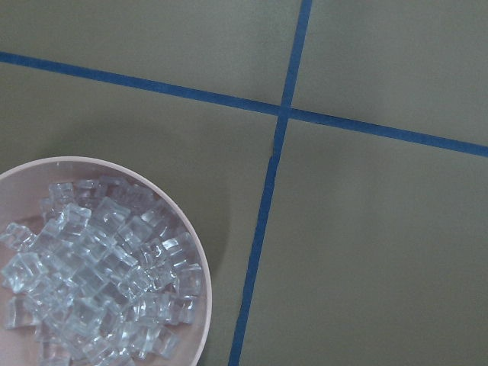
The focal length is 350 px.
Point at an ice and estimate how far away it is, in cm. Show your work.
Location: (17, 236)
Opposite edges: (6, 229), (29, 246)
Span in pixels = sqrt((29 - 6)^2 + (246 - 229)^2) = 29 px
Real span: about 2.5 cm
Depth = focal length * real span / span in pixels = 350 * 2.5 / 29 = 30.2 cm
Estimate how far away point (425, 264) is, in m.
0.34
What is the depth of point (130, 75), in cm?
34.2
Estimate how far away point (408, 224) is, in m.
0.34
